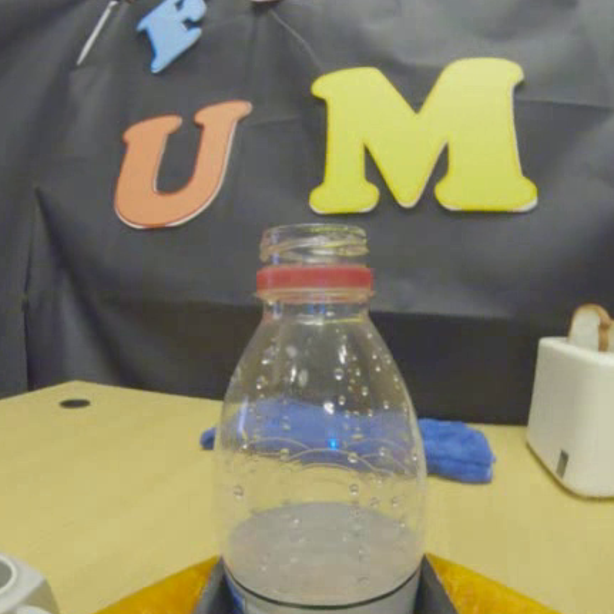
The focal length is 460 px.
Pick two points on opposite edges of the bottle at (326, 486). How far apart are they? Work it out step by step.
Real span ≈ 5.2 cm
Edges: (217, 486), (423, 486)
Span in the image = 423 − 217 = 206 px
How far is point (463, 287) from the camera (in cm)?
63.9
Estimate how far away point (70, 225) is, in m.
0.970
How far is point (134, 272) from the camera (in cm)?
88.5
